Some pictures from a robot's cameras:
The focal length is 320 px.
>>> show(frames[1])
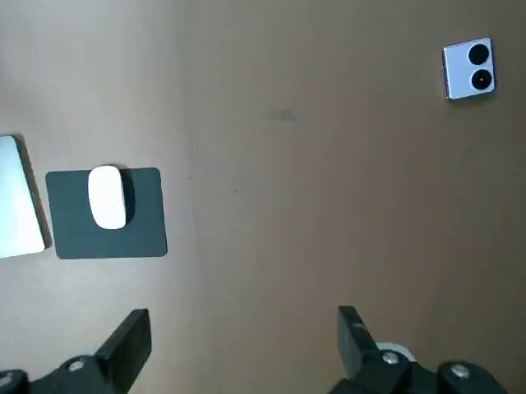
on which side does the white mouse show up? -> Left.
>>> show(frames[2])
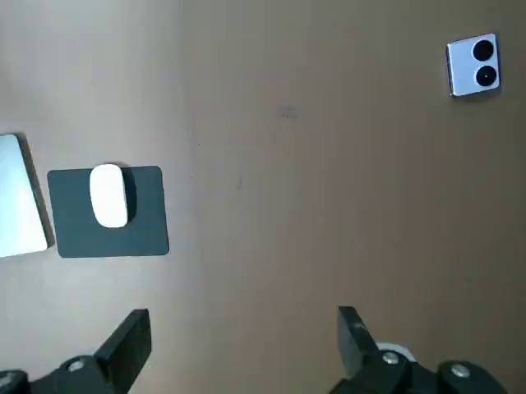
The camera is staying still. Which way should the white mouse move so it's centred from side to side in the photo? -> Right.
